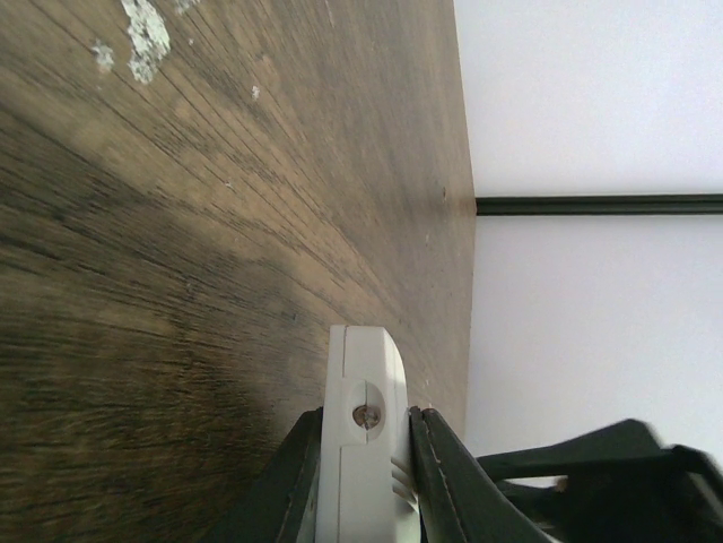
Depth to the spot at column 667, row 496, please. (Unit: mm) 178 millimetres
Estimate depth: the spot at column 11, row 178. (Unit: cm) 5.0 centimetres
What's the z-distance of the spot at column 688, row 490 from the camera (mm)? 171 millimetres
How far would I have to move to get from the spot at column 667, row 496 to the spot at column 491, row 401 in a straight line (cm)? 62.4 centimetres
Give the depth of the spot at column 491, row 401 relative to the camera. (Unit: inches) 30.7 inches
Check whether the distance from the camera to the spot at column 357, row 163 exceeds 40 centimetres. No
